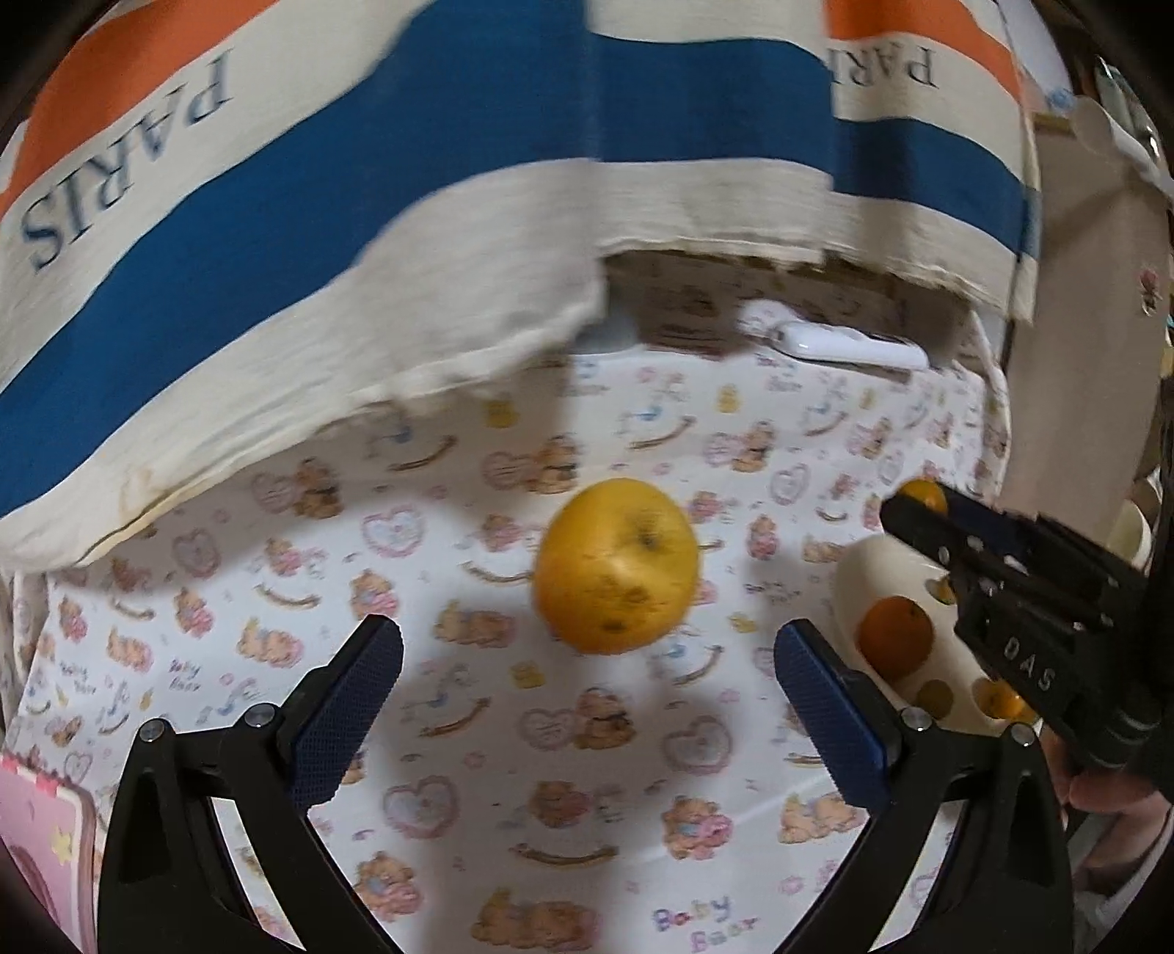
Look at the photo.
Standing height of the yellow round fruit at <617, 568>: 0.085 meters.
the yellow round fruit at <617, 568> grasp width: 0.088 meters.
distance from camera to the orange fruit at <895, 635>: 0.194 meters.
